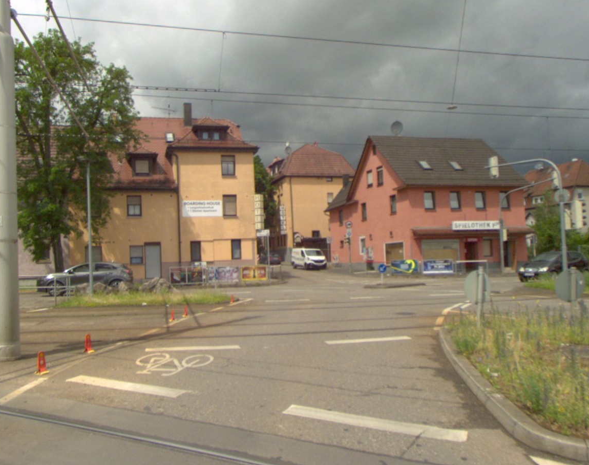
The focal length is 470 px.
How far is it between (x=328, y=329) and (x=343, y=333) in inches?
18.6

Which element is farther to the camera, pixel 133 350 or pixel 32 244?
pixel 32 244

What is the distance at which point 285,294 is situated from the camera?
1929 cm

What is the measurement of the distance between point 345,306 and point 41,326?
877 centimetres

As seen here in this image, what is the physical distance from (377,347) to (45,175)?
19.4 metres

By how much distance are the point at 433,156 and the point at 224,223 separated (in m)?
18.0

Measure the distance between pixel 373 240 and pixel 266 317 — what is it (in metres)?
28.4

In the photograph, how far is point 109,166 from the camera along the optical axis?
2336 centimetres

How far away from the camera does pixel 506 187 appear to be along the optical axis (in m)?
36.2

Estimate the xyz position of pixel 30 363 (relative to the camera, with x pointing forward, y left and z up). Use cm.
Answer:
(673, 408, -202)

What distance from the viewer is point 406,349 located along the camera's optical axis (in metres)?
7.99

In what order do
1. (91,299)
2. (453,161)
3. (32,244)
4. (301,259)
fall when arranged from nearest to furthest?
(91,299) → (32,244) → (453,161) → (301,259)

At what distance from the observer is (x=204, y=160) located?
95.7 feet

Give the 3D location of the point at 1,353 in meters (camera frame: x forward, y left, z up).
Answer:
(7.42, 5.01, -2.05)

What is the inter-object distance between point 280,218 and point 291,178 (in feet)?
19.0

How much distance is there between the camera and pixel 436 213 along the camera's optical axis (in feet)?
114

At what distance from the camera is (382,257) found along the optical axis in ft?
123

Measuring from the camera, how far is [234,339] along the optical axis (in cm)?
894

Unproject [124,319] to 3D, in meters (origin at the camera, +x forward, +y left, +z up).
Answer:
(11.84, 4.53, -2.30)

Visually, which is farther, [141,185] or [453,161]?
[453,161]

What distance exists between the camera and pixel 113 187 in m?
26.9

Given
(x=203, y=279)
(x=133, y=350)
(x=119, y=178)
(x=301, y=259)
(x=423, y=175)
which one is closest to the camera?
(x=133, y=350)

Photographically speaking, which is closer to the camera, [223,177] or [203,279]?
[203,279]
